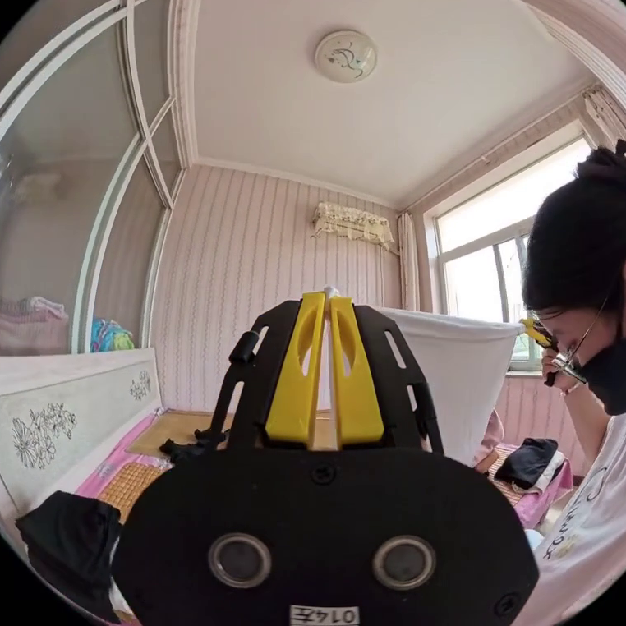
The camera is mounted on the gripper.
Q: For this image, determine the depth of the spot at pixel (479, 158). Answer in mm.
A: I'd say 1808 millimeters.
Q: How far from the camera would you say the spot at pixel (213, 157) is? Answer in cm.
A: Approximately 223.3 centimeters.
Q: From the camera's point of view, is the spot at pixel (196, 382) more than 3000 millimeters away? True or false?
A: False
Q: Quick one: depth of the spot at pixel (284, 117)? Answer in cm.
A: The spot at pixel (284, 117) sits about 173.2 centimeters away.
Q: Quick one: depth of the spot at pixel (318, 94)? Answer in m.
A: Close to 1.465 meters.
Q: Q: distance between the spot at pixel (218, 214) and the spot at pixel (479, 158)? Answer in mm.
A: About 3040 millimeters apart.
